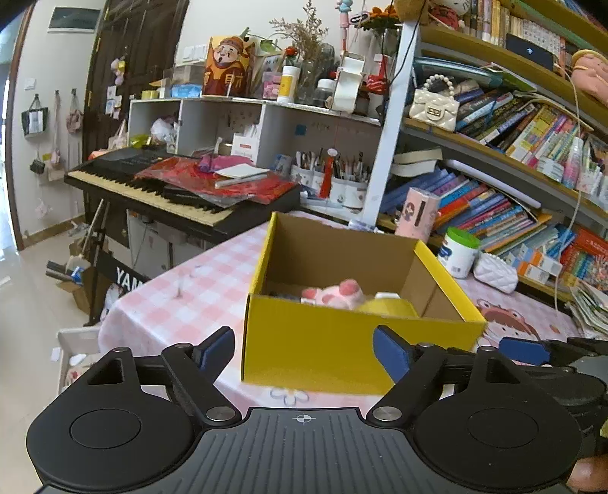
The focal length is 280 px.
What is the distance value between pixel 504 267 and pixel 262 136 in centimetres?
82.7

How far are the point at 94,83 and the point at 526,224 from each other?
2760 mm

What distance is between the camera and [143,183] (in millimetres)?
742

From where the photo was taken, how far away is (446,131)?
602 mm

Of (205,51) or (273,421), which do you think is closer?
(273,421)

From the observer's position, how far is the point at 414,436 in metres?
0.051

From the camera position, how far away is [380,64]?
0.672 m

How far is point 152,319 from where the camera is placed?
0.325 m

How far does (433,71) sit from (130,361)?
2.744ft

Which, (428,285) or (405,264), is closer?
(428,285)

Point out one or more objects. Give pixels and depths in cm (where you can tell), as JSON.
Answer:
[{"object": "yellow cardboard box", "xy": [326, 342], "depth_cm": 24.6}, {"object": "yellow roll", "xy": [387, 306]}, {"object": "pink plush toy", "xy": [338, 292], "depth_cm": 32.8}, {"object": "pink checked tablecloth", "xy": [182, 300], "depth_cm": 37.4}, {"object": "keyboard", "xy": [178, 189], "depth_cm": 64.1}]

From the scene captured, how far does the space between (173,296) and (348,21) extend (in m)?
0.964

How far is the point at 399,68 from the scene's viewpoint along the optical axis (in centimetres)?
56.1

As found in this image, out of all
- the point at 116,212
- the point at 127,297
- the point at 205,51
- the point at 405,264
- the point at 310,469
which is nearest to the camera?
the point at 310,469

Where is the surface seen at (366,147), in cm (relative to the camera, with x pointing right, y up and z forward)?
(22.2, 41.5, 95.3)

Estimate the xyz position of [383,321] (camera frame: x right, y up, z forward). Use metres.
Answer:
(0.067, -0.051, 0.235)

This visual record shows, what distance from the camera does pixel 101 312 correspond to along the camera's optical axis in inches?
44.99

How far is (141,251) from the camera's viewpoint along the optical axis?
1276 mm
